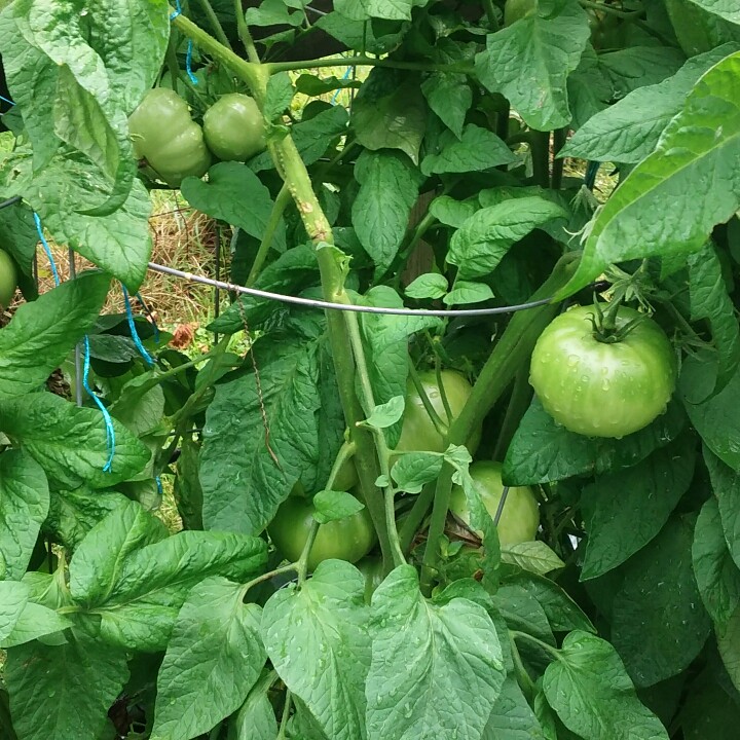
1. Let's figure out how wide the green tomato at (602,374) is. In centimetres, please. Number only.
8.5
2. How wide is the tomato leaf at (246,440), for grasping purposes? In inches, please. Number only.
3.1
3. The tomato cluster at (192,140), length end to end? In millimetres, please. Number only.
94
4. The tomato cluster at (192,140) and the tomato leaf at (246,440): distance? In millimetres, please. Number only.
218
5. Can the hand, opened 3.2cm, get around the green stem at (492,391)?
Yes.
